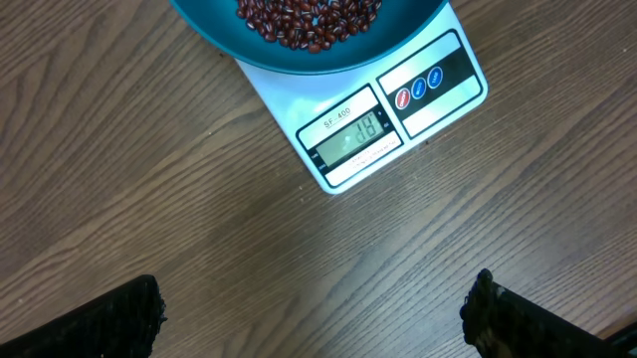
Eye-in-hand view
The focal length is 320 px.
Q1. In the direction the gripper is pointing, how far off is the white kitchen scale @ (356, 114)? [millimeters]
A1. Close to 174 millimetres.

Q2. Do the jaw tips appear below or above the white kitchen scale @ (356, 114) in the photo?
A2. The jaw tips appear below the white kitchen scale @ (356, 114) in the photo.

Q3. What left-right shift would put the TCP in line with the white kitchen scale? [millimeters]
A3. Best guess: 29 millimetres right.

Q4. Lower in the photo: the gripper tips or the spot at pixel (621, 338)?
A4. In the photo, the spot at pixel (621, 338) appears lower than the gripper tips.

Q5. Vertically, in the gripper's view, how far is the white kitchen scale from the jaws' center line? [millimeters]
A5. That's 8 millimetres up, gripper frame.

